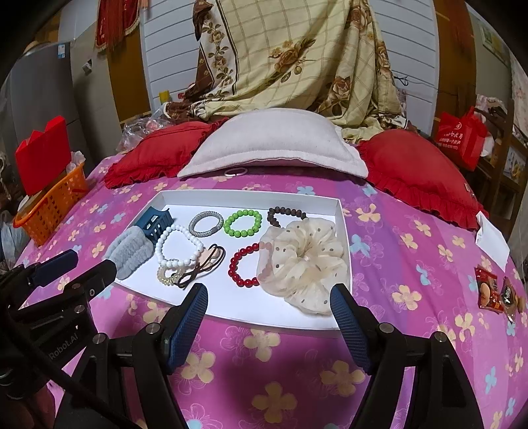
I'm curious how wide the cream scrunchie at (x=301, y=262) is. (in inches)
3.9

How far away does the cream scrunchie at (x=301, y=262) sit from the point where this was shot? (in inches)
8.8

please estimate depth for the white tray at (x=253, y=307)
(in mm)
219

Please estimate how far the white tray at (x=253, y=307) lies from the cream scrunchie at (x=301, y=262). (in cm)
7.4

